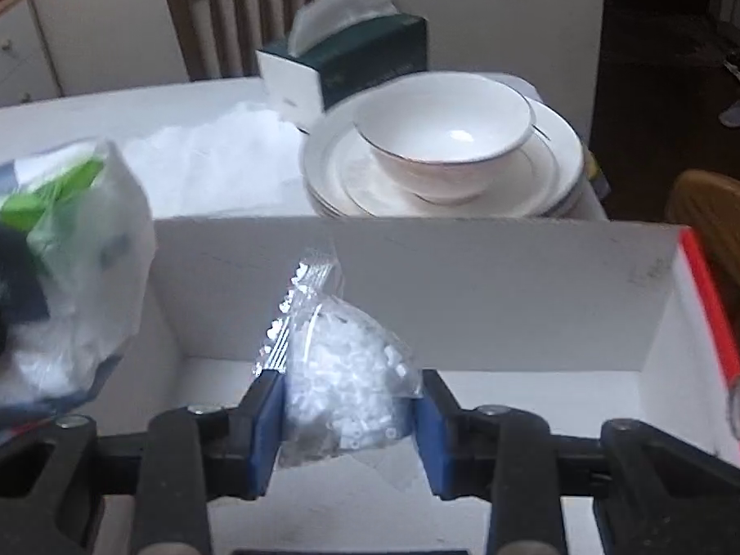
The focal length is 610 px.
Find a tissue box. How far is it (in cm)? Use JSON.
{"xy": [366, 53], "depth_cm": 52.5}
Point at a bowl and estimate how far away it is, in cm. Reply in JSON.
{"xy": [444, 134], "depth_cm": 41.3}
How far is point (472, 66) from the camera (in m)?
1.30
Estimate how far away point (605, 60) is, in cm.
224.3
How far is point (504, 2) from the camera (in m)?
1.19
